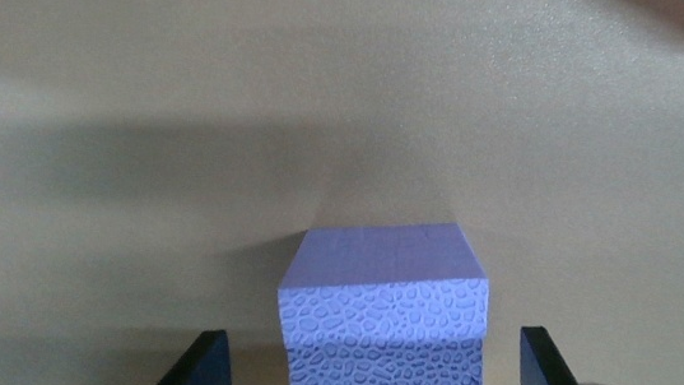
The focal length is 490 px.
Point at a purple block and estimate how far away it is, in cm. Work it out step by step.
Position in the image: (384, 305)
Opposite edges: (284, 343), (482, 342)
Apparent size = sqrt((482 - 284)^2 + (343 - 342)^2) = 198 px
Real size: about 5.5 cm
Depth = focal length * real size / apparent size = 490 * 5.5 / 198 = 13.6 cm
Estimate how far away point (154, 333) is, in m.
0.199
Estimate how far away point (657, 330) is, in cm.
20.8
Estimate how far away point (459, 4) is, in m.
0.185
